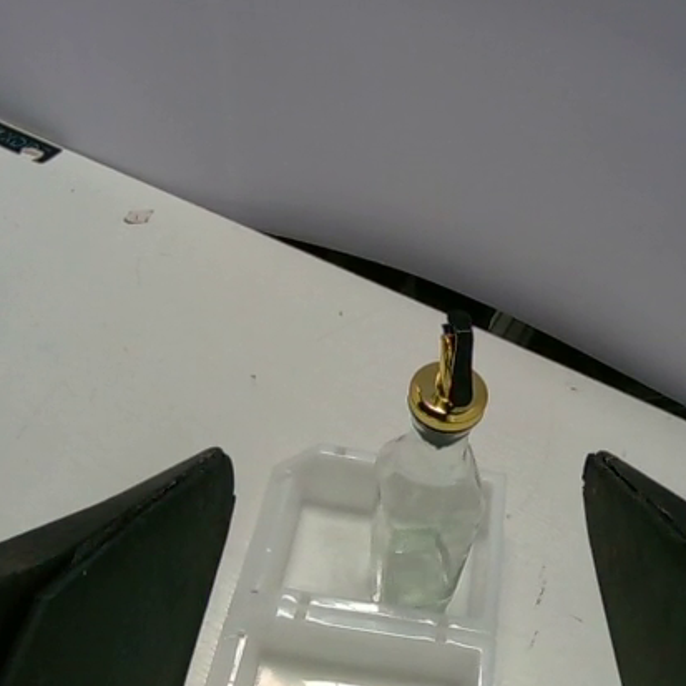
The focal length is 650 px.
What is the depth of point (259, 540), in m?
0.473
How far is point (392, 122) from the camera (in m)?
0.585
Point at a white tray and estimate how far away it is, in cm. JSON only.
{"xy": [338, 685], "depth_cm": 45.2}
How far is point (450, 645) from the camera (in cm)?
40.5
